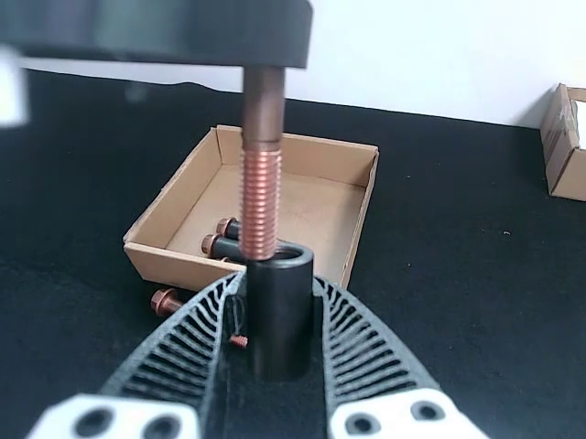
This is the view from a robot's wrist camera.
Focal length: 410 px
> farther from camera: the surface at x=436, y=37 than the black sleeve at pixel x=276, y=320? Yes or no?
yes
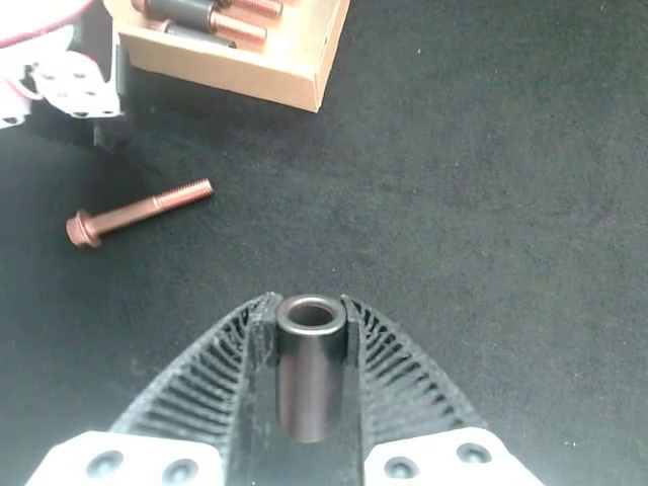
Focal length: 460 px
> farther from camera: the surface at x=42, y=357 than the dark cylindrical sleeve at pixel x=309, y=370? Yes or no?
yes
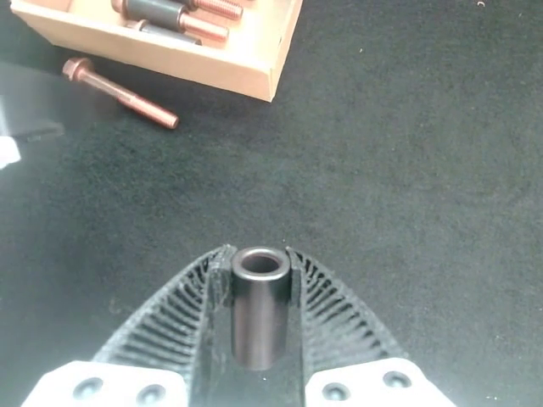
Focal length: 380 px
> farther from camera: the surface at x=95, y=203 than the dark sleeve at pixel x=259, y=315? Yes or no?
yes
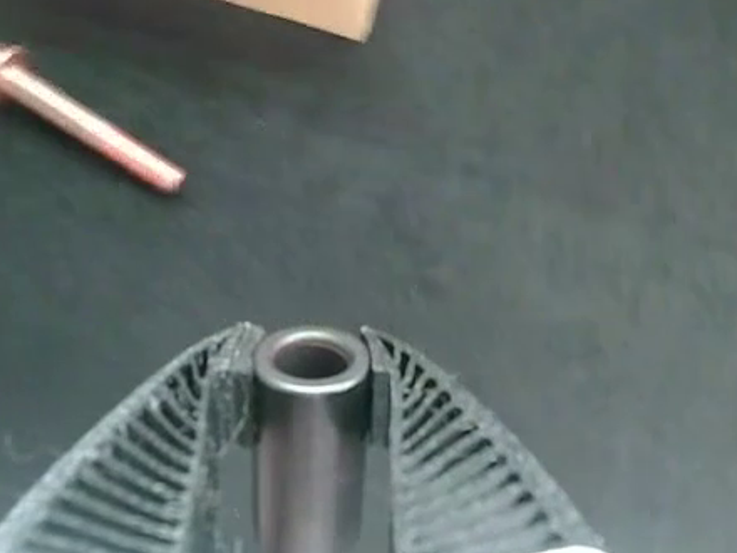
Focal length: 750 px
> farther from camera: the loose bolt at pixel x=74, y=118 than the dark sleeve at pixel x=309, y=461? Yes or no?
yes
